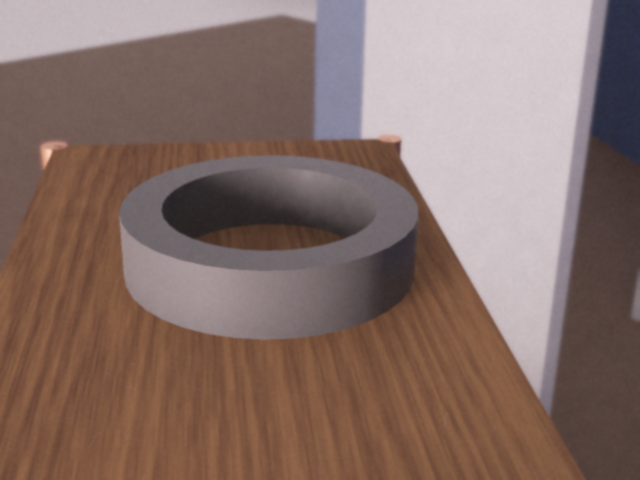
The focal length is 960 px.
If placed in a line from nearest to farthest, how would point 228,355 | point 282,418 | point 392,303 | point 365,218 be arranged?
point 282,418 → point 228,355 → point 392,303 → point 365,218

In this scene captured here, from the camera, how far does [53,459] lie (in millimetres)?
244

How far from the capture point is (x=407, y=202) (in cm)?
34.2

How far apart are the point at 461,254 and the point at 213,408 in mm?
1225

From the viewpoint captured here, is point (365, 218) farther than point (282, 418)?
Yes

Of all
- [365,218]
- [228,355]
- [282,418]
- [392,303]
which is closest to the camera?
[282,418]

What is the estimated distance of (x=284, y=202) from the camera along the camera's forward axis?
1.240ft

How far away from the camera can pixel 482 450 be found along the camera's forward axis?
0.821ft

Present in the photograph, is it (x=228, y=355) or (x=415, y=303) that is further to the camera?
(x=415, y=303)

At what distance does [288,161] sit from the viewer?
1.244 feet

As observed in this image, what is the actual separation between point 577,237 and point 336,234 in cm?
289.9

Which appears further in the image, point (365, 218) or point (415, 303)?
point (365, 218)

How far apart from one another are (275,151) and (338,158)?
3.2 centimetres

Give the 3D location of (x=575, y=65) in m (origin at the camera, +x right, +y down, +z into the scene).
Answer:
(0.329, -0.225, 1.230)

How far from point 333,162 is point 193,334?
10.8 cm

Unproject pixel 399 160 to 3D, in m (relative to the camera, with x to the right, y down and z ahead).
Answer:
(0.038, -0.038, 0.453)

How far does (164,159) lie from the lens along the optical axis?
0.450 meters

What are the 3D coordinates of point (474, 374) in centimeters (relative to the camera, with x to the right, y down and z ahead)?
(4.6, 4.0, 28.4)

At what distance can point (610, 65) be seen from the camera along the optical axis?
155.32 inches

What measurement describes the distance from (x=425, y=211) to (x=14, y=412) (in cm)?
19.5

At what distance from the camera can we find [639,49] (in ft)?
12.227

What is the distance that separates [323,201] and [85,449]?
0.510 feet

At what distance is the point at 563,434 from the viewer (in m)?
2.158
